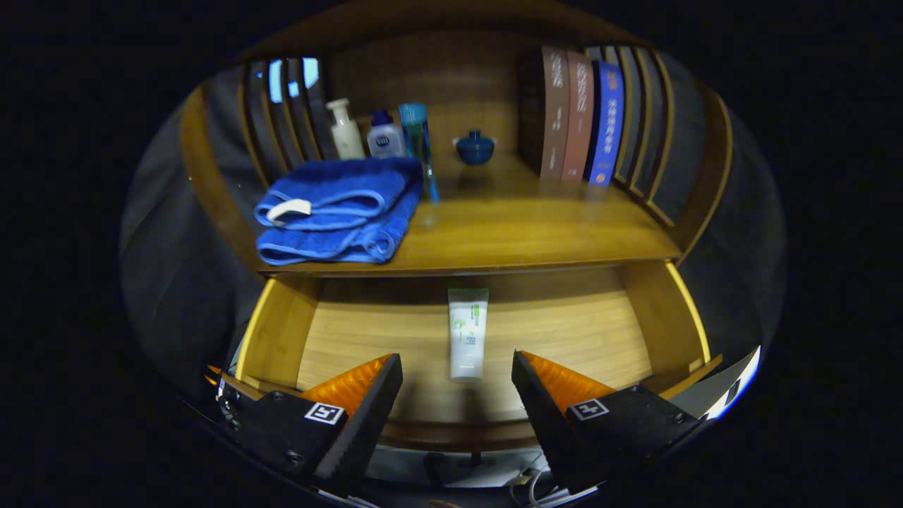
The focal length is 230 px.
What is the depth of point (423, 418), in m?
0.199
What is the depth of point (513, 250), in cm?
20.9
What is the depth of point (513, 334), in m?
0.260
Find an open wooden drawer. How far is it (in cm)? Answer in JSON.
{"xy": [564, 331], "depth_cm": 25.3}
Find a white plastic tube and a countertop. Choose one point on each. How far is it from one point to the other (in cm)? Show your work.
White plastic tube: at (468, 334), depth ≈ 25.5 cm
Countertop: at (536, 226), depth ≈ 23.3 cm
Difference in the image plane ≈ 15.6 cm
Depth difference = 25.5 - 23.3 = 2.2 cm
Straight-line distance = sqrt(difference in the image plane^2 + depth difference^2) = sqrt(15.6^2 + 2.2^2) = 15.8 cm
